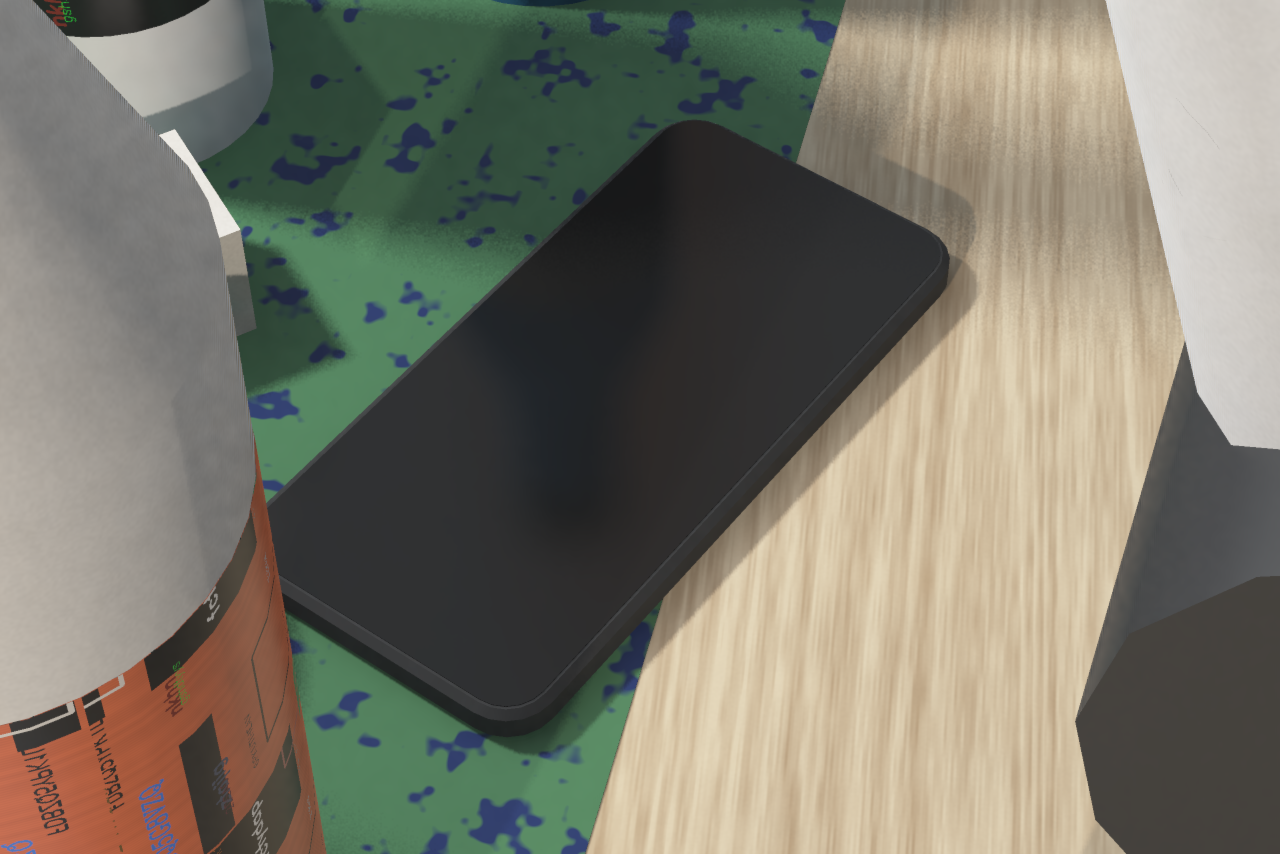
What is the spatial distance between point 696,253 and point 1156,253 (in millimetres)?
95

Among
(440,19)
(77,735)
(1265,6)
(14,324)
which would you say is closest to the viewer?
(1265,6)

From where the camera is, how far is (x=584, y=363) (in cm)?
56.5

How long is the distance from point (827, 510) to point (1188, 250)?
28.0 cm

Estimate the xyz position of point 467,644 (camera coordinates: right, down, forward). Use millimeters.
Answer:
(-31, 39, 522)

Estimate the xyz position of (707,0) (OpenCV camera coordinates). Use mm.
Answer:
(15, -95, 646)

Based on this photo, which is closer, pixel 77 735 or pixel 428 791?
pixel 77 735

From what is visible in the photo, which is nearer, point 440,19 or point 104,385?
point 104,385

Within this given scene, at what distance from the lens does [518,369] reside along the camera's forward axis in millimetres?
565

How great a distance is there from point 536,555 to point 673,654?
31 mm

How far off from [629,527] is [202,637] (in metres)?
0.191

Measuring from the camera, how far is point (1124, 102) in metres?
0.624

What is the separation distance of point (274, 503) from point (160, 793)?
0.181 m

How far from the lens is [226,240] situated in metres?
0.562

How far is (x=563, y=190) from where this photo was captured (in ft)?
1.994

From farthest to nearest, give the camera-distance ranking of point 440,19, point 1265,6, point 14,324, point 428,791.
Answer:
point 440,19 > point 428,791 > point 14,324 > point 1265,6

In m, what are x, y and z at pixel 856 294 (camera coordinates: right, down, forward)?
(0.043, -0.026, 0.577)

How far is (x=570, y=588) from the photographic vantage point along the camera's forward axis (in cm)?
53.0

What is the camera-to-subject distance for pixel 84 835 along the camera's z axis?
0.362 meters

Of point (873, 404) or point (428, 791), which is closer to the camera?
point (428, 791)

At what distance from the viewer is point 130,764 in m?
0.358

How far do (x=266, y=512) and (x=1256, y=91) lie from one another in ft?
0.555

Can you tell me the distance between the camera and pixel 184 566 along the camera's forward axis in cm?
34.4
